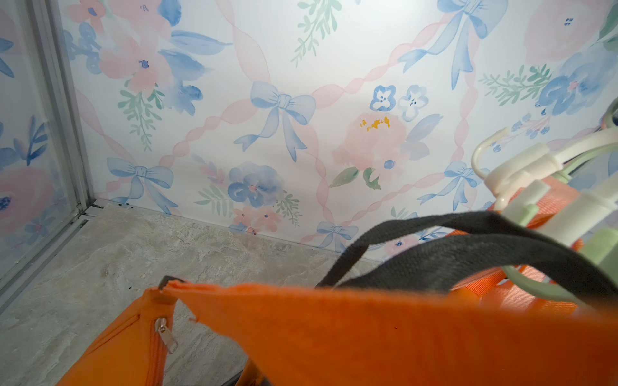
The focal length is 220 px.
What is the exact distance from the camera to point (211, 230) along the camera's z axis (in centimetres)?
60.6

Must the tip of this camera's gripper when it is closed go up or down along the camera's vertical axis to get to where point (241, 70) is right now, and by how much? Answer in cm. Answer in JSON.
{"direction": "up", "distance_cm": 28.7}

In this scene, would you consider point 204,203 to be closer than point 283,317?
No

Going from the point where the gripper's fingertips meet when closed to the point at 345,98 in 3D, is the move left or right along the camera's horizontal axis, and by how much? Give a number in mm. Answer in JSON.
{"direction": "right", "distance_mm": 91}

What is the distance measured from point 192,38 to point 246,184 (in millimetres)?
309

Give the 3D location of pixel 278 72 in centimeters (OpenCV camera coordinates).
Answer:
(-5.3, -23.7, 43.9)

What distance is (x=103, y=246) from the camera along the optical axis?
466 mm

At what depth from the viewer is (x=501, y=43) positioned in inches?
17.52

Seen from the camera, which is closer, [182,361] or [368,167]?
[182,361]

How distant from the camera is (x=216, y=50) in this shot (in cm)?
40.8

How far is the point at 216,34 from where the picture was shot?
0.39m

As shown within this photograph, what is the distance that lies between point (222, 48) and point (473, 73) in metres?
0.53

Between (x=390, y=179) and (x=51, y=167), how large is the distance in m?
0.79

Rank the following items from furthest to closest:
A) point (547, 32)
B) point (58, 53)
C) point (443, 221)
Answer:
point (547, 32) > point (58, 53) > point (443, 221)

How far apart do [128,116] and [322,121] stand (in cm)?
41.6

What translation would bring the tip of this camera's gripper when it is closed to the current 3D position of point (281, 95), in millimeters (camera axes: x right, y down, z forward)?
(-50, -255, 370)

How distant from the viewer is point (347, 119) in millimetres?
509

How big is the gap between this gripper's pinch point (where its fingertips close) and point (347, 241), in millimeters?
680

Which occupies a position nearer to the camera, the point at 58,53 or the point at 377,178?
the point at 58,53

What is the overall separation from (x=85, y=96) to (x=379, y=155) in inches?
25.62

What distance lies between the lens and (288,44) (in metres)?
0.41

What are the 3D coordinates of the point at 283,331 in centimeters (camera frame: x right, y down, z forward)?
(-0.6, 3.6, 6.1)

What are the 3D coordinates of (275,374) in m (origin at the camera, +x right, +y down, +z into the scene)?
(-0.008, 0.047, 0.061)

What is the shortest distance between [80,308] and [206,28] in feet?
1.70

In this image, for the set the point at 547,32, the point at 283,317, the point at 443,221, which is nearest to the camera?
the point at 283,317

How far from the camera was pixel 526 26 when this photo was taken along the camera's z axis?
43.1cm

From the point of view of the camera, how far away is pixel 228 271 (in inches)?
21.22
